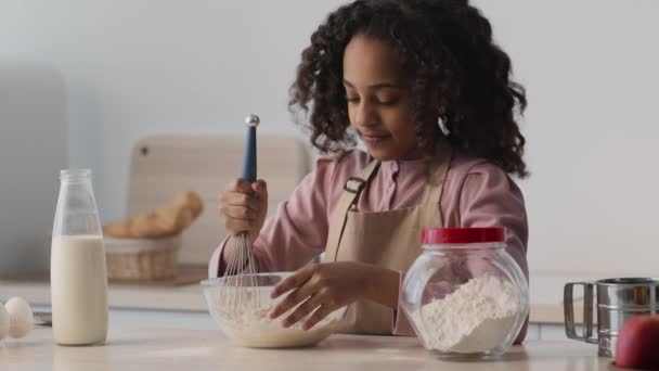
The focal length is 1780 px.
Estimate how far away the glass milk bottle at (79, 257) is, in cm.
242.3
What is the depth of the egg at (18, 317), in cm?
249.9
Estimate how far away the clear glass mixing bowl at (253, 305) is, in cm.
240.1
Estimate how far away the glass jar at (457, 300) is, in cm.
224.5
